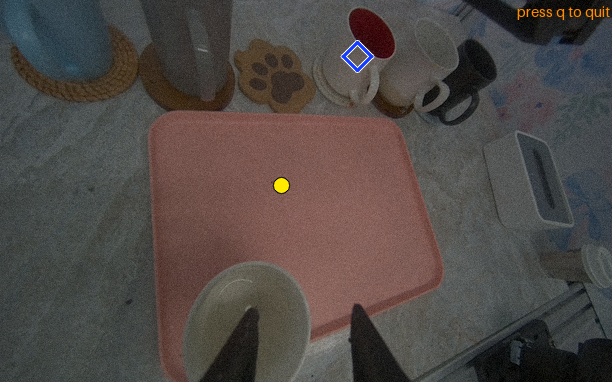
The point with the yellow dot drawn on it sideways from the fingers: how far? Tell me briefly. 2.3 cm to the left, approximately.
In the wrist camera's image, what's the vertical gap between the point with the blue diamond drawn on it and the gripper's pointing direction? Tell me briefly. Approximately 11.6 cm up.
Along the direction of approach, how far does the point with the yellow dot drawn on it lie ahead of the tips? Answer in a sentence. The point with the yellow dot drawn on it is 20.0 cm ahead.
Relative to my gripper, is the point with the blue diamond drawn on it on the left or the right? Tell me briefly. Right.
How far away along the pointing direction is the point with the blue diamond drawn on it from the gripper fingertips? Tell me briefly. Close to 28.1 cm.
